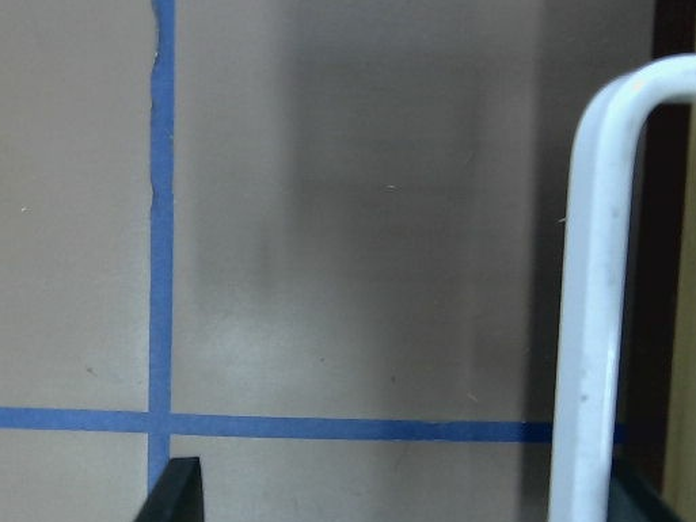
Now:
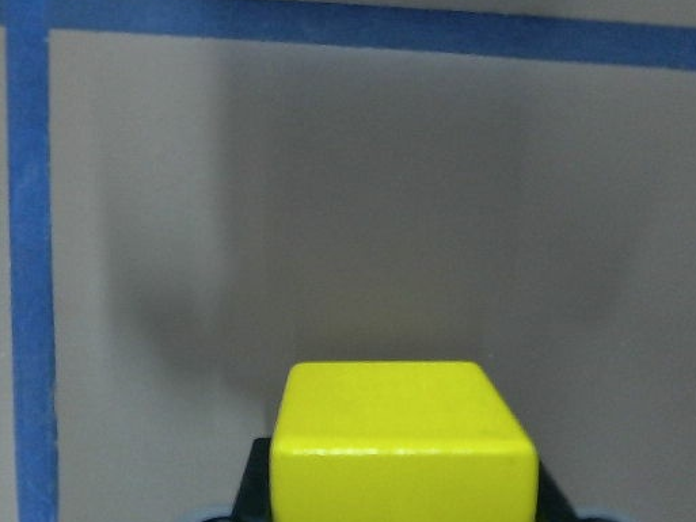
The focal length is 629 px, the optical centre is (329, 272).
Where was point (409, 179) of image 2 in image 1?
out of view
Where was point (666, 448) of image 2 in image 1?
[16, 116]
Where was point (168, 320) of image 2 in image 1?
out of view
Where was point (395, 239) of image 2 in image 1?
out of view
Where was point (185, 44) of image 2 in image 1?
out of view
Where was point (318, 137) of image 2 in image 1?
out of view
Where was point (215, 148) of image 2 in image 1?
out of view
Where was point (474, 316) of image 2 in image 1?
out of view
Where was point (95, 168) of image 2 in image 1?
out of view
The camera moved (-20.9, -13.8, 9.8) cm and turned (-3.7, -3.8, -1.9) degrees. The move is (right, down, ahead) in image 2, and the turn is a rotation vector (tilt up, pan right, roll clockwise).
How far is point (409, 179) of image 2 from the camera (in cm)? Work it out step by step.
Match in image 1: out of view, so can't triangulate
Depth ~ 16.3 cm
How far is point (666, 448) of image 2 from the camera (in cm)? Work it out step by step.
Match in image 1: (16, 116)
Lens distortion: small
Corrected for the turn = (16, 116) rotated by (3.7, 3.8, 1.9) degrees = (67, 68)
Shift in x = 67 - 666 = -599 px
Pixels from centre = 67 - 329 = -262 px
Depth = (focal length * move right - pixels from centre * move ahead) / shift = (629 * (-20.9) - (-262) * 9.8) / (-599) = (-13146.1 - (-2567.6)) / (-599) = -10578.5 / (-599) = 17.7 cm
